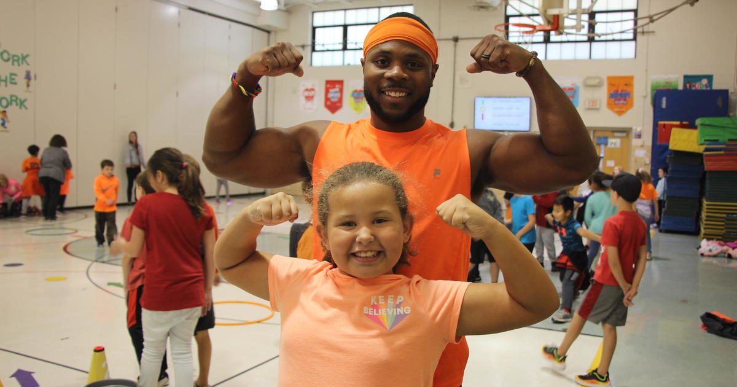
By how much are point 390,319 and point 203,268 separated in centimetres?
229

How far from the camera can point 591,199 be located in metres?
6.27

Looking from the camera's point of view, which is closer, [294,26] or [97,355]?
[97,355]

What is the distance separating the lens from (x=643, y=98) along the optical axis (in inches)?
509

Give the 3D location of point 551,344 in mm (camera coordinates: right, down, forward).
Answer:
(1412, 1165, 4195)

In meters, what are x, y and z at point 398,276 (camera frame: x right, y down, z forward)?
(0.08, 0.21, 1.37)

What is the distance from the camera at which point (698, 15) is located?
1251cm

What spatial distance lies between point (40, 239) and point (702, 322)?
28.8 ft

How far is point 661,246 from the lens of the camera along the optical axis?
9.97 meters

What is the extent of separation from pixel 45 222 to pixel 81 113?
306 cm

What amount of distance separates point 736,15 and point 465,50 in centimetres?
611

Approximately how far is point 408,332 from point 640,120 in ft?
44.3

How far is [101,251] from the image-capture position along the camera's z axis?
7535mm

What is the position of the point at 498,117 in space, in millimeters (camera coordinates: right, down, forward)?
(3325, -1942, 13898)

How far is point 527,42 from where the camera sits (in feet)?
43.5

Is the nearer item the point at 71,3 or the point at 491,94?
the point at 71,3

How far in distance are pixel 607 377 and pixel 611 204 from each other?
2874mm

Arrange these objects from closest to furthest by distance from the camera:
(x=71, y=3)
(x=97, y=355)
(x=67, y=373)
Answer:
(x=97, y=355), (x=67, y=373), (x=71, y=3)

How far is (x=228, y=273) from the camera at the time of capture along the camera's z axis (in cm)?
147

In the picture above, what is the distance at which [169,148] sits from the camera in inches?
133

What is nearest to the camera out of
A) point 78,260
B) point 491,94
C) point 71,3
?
point 78,260

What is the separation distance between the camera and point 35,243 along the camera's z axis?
7969mm

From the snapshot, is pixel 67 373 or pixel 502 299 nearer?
pixel 502 299
